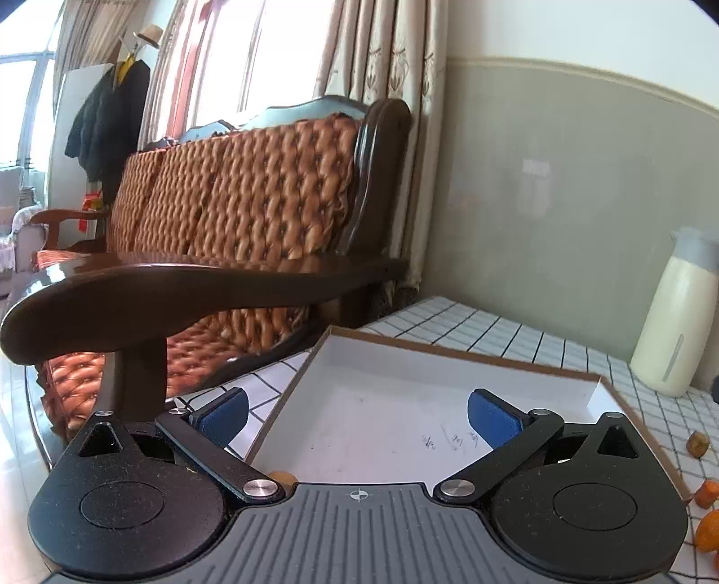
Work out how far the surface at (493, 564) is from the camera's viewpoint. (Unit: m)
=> The camera is 0.039 meters from the surface at (493, 564).
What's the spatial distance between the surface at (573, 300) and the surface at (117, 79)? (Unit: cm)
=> Roughly 247.9 centimeters in a straight line.
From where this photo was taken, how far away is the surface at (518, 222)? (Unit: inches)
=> About 23.7 inches from the camera.
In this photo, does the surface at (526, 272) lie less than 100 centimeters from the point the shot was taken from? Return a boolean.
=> true
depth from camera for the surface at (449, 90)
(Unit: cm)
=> 61.0 centimeters or so.
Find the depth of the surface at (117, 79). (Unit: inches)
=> Roughly 50.3 inches.
